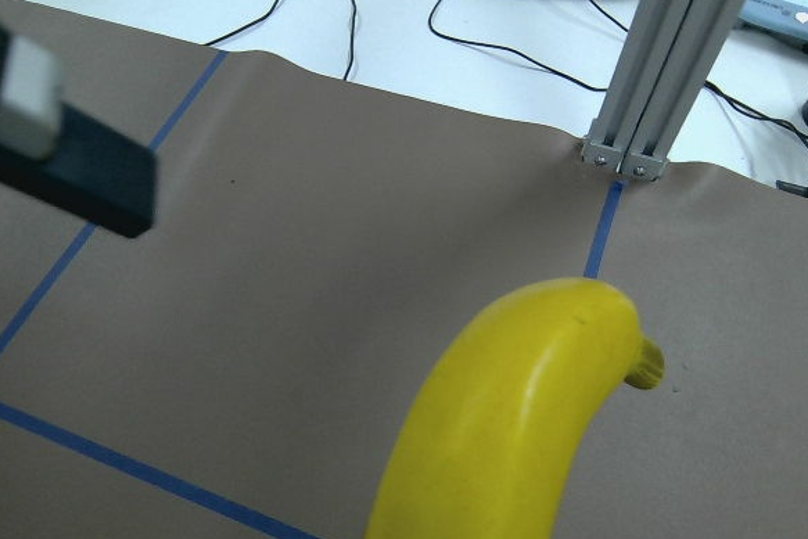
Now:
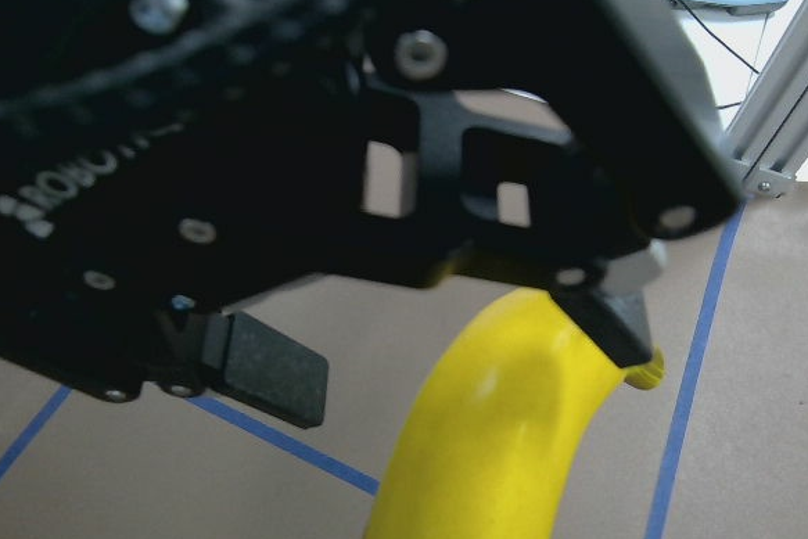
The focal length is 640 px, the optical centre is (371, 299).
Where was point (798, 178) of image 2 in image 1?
[672, 159]
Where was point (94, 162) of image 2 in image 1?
out of view
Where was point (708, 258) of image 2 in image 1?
[585, 249]
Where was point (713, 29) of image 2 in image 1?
[606, 8]
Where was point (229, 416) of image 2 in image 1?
[91, 458]
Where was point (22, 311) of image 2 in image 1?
out of view
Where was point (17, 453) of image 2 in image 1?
out of view
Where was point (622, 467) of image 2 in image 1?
hidden
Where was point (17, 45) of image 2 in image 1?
out of view
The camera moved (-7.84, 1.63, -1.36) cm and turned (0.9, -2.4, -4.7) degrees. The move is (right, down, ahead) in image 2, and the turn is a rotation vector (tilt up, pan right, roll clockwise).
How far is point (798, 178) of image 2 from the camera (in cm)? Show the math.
Match in image 1: (672, 159)
Lens distortion: small
Without the rotation = (672, 159) rotated by (-0.9, 2.4, 4.7) degrees = (715, 193)
Disparity in x = 715 − 798 = -83 px
Pixels from centre = 715 − 371 = 344 px
Depth = (focal length × move right − pixels from centre × move ahead) / disparity = (640 × (-7.84) − 344 × (-1.36)) / (-83) = (-5017.6 − (-467.84)) / (-83) = -4549.76 / (-83) = 54.8 cm
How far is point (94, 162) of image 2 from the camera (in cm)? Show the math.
Match in image 1: out of view, so can't triangulate
Estimated depth ≈ 8.6 cm
